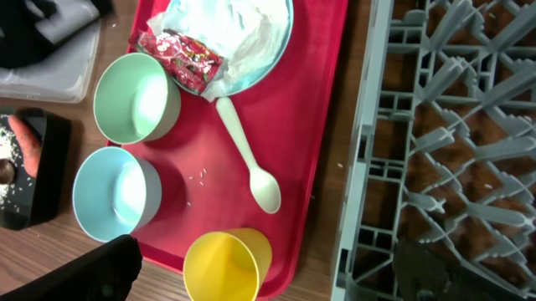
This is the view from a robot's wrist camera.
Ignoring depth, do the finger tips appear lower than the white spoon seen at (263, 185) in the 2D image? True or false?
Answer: True
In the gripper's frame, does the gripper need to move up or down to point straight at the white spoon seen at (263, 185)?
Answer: down
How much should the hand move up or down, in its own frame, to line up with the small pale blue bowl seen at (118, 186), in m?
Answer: down 0.138
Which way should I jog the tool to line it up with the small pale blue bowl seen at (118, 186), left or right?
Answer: left
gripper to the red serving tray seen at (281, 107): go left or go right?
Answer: right
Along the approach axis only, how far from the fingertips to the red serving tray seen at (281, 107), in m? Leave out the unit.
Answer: 0.251
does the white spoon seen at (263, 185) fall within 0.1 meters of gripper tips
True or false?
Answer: False
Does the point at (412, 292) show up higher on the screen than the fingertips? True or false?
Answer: False
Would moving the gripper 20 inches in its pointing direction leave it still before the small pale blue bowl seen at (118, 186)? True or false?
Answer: False
